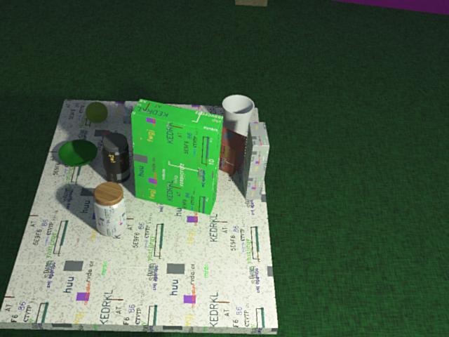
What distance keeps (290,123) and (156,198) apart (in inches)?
68.72

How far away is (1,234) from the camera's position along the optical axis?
241.6cm

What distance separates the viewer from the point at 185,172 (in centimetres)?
136.2

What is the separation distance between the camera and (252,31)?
12.304 feet

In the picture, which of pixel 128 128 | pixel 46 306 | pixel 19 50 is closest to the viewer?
pixel 46 306

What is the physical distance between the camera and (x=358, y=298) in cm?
230.7

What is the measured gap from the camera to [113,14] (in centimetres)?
379.0

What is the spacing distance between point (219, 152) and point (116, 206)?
0.272 meters

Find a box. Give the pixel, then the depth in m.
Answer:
(255, 160), 1.395 m

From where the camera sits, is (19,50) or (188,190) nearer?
(188,190)

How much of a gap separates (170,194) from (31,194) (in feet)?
4.531

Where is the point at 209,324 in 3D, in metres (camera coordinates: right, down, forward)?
(-0.032, 0.335, 1.221)

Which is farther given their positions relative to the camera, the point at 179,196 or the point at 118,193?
the point at 179,196

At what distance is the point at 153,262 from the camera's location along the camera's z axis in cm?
132.7

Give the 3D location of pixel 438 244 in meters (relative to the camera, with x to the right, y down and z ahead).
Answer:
(0.955, 0.339, 2.539)

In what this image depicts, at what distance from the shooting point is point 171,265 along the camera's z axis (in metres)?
1.325

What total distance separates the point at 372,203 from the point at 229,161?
1.367 metres

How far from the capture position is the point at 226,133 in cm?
153.4
